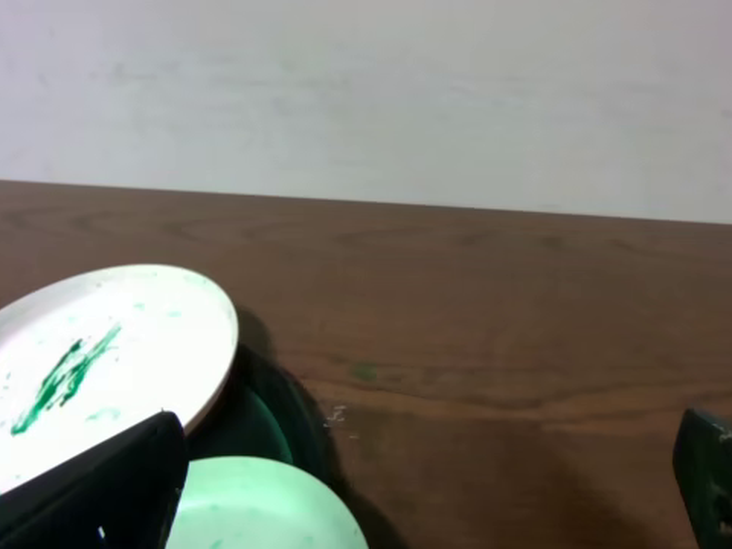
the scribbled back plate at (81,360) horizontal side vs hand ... Left.
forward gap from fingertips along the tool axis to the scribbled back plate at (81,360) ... 0.199 m.
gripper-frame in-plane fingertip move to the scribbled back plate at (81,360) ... Left: 0.227 m, then down: 0.118 m.
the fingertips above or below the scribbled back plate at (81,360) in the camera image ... Below.
